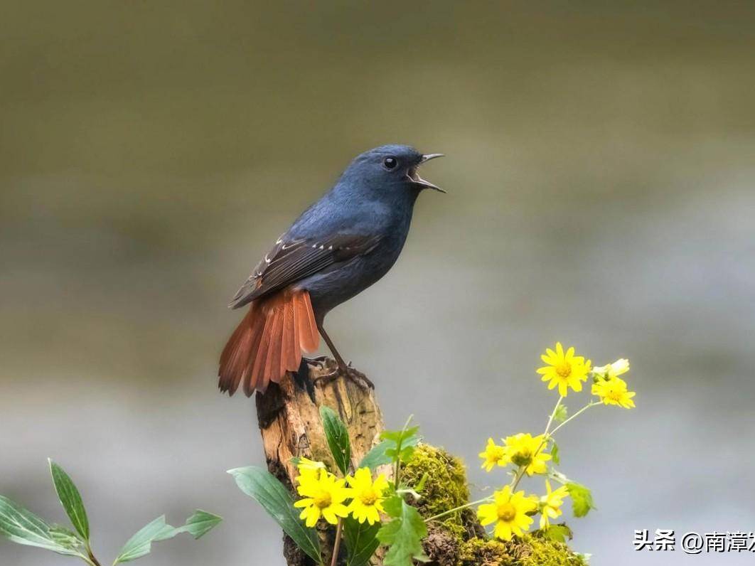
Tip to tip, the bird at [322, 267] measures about 13.1 cm.
